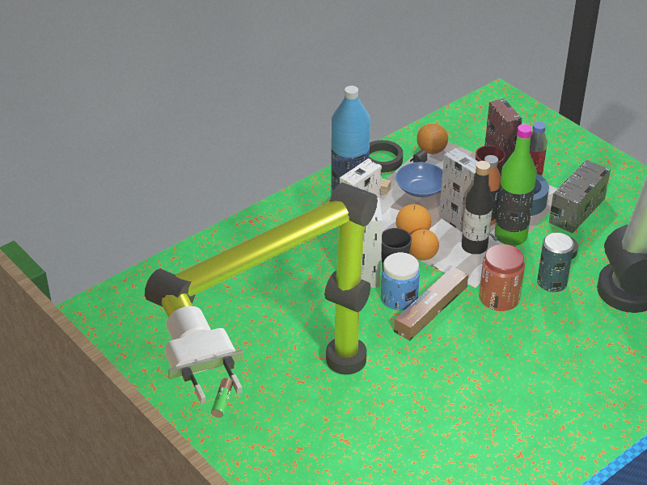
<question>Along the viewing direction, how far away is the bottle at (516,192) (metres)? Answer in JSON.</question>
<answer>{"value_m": 2.79}</answer>
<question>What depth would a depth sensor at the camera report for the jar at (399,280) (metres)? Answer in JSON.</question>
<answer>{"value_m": 2.67}</answer>
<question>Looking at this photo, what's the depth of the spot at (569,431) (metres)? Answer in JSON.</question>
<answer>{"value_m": 2.48}</answer>
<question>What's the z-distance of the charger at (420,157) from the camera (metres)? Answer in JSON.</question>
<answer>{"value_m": 3.09}</answer>
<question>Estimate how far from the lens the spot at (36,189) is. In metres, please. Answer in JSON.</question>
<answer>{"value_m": 4.48}</answer>
